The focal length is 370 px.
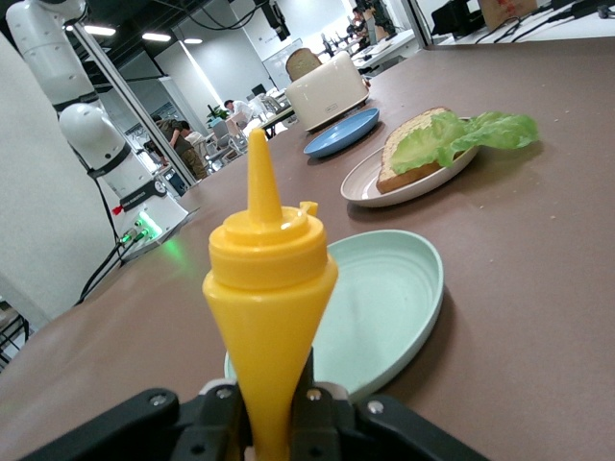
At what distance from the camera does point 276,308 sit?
0.108 metres

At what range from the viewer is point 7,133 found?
1137mm

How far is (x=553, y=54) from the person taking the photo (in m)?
0.616

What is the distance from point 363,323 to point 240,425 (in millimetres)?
205

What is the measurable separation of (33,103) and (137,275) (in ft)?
3.047

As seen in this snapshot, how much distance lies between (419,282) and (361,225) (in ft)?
0.564

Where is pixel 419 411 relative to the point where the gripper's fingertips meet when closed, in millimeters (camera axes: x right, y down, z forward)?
(74, 45, 51)

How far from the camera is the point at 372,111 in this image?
0.871m

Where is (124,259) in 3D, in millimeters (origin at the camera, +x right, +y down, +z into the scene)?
(-523, 78, 1044)

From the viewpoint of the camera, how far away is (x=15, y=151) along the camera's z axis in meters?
1.133

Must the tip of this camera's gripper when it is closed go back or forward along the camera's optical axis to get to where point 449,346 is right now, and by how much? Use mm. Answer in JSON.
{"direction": "forward", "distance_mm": 78}

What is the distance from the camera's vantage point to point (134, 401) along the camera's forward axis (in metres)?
0.111

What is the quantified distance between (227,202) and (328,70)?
0.494 metres

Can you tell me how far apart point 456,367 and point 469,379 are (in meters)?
0.012

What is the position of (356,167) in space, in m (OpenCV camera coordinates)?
(0.072, -0.099, 0.574)

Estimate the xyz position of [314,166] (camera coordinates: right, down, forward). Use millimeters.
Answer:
(10, -145, 824)

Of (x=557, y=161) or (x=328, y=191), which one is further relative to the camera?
(x=328, y=191)

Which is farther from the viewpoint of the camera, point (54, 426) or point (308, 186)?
point (308, 186)

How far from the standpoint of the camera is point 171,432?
4.13 inches

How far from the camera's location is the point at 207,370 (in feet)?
1.212

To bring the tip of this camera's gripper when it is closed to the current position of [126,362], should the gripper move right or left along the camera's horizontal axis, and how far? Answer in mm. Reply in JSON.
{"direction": "left", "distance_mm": 230}

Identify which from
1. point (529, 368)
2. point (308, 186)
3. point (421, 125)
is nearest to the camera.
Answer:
point (529, 368)

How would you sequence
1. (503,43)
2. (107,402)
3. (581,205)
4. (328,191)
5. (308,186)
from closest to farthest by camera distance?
(581,205) < (107,402) < (328,191) < (308,186) < (503,43)

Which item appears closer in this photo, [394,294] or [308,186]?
[394,294]

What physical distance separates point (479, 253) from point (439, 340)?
9.3cm

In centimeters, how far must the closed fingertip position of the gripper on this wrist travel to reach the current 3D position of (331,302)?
18.5

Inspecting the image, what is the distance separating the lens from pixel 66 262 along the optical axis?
1.099 m
